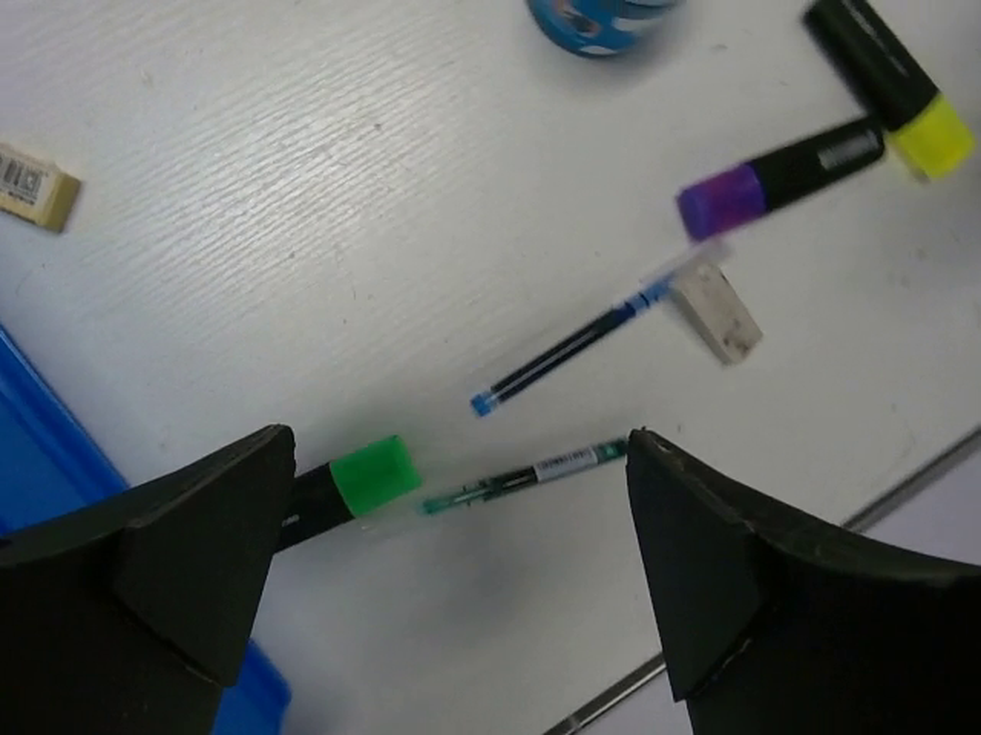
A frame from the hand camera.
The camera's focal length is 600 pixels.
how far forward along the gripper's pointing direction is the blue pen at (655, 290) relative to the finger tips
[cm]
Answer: 12.4 cm
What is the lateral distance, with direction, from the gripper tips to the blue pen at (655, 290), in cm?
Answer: Right by 8.6 cm
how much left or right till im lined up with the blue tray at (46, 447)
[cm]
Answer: Left by 15.2 cm
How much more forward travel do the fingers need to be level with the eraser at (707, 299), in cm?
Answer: 11.5 cm
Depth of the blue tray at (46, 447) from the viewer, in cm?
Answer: 21.7 cm
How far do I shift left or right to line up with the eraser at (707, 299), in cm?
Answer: Right by 10.7 cm
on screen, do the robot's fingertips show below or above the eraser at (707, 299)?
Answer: Below
